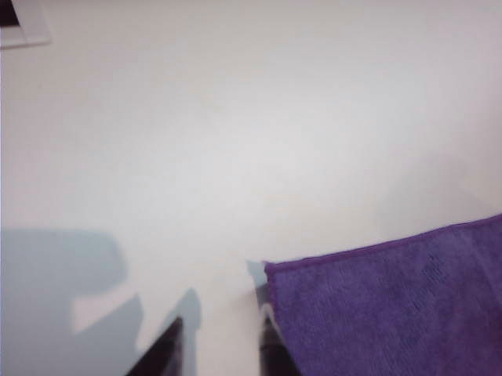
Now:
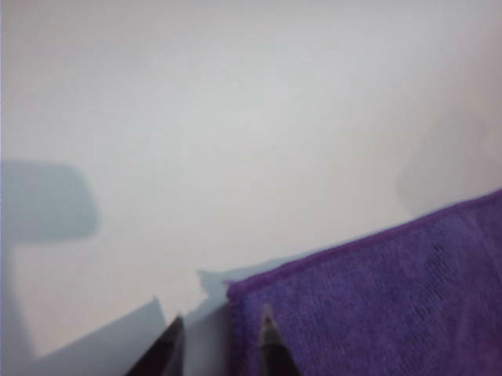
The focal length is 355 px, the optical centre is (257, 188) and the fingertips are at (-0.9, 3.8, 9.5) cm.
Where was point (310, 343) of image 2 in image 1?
[325, 318]
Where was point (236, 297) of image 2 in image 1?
[270, 273]
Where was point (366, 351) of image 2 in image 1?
[371, 330]
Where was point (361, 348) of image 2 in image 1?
[367, 327]
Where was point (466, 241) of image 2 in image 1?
[458, 253]
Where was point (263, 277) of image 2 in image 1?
[290, 264]
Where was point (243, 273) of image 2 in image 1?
[277, 259]
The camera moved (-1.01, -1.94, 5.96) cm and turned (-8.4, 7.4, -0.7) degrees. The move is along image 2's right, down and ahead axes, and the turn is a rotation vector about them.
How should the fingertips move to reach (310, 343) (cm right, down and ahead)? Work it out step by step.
Match in image 1: (325, 318)
Lens distortion: small
Without the rotation = (325, 318) rotated by (8.4, -7.4, 0.7) degrees = (275, 261)
Shift in y = 261 - 343 = -82 px
Pixels from centre = 261 - 188 = 73 px
Depth = (focal length * move down - pixels from centre * move ahead) / shift = (355 * (-1.94) - 73 * 5.96) / (-82) = (-688.7 - 435.08) / (-82) = -1123.78 / (-82) = 13.7 cm
Right of the camera = (x - centre x) * depth / focal length = (310 - 257) * 13.7 / 355 = 2.0 cm
Down from the camera = (y - centre y) * depth / focal length = (343 - 188) * 13.7 / 355 = 6.0 cm
From the fingertips = (right, down, depth) - fingertips = (2.0, 6.0, 13.7) - (-0.9, 3.8, 9.5) = (2.9, 2.2, 4.2) cm
Between the fingers? no
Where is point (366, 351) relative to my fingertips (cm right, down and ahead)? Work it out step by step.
Match in image 1: (371, 330)
Lens distortion: small
Without the rotation = (371, 330) rotated by (8.4, -7.4, 0.7) degrees = (317, 270)
Shift in y = 270 - 351 = -81 px
Pixels from centre = 270 - 188 = 82 px
Depth = (focal length * move down - pixels from centre * move ahead) / shift = (355 * (-1.94) - 82 * 5.96) / (-81) = (-688.7 - 488.72) / (-81) = -1177.42 / (-81) = 14.5 cm
Right of the camera = (x - centre x) * depth / focal length = (366 - 257) * 14.5 / 355 = 4.5 cm
Down from the camera = (y - centre y) * depth / focal length = (351 - 188) * 14.5 / 355 = 6.7 cm
From the fingertips = (right, down, depth) - fingertips = (4.5, 6.7, 14.5) - (-0.9, 3.8, 9.5) = (5.4, 2.9, 5.0) cm
Between the fingers? no
